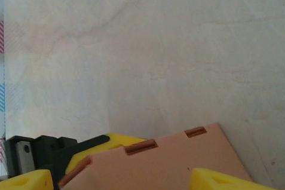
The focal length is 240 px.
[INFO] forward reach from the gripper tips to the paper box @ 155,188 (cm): 0.8
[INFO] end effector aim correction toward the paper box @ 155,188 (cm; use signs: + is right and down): +1.6, +1.2
